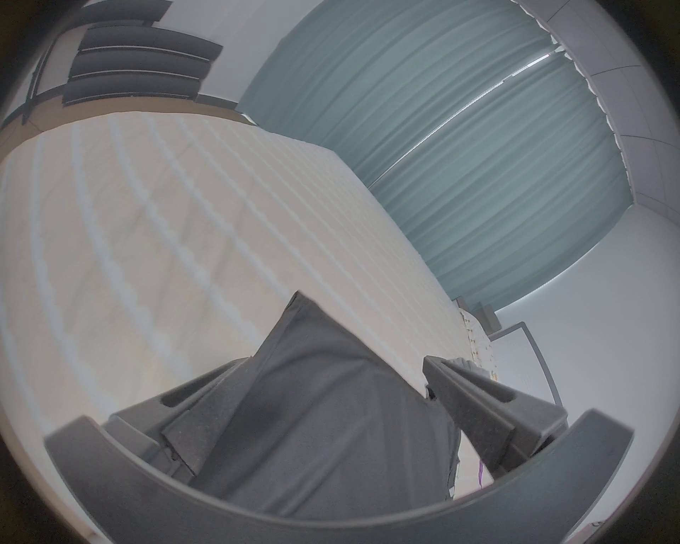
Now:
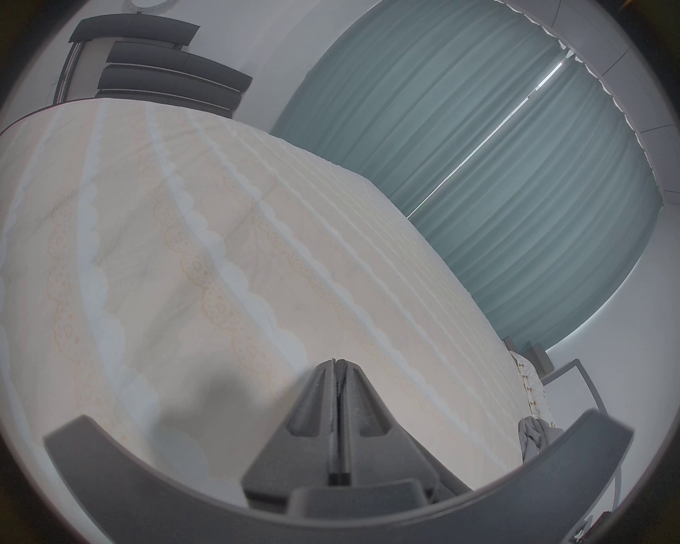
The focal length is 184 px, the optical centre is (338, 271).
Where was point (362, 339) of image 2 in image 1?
[306, 274]
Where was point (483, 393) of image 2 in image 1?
[404, 324]
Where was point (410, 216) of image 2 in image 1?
[372, 185]
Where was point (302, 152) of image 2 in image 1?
[271, 137]
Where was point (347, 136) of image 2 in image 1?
[317, 105]
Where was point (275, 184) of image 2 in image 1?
[254, 183]
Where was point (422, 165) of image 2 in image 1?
[388, 137]
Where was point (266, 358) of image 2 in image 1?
[261, 278]
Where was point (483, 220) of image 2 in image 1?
[441, 191]
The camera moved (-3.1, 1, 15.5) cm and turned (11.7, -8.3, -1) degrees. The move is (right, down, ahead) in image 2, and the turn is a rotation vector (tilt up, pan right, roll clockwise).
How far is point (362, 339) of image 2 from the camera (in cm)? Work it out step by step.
In image 1: (306, 274)
Lens distortion: small
With the camera's turn undone = (306, 274) rotated by (-11.7, 8.3, 1) degrees = (332, 312)
Shift in x = 332 − 362 = -30 px
Pixels from centre = 332 − 338 = -6 px
Depth = (focal length × move right − pixels from centre × move ahead) / shift = (184 × (-3.1) − (-6) × 15.5) / (-30) = (-570.4 − (-93)) / (-30) = -477.4 / (-30) = 15.9 cm
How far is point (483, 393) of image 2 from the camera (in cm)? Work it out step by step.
In image 1: (404, 324)
Lens distortion: too large to triangulate
Estimated depth ≈ 24.6 cm
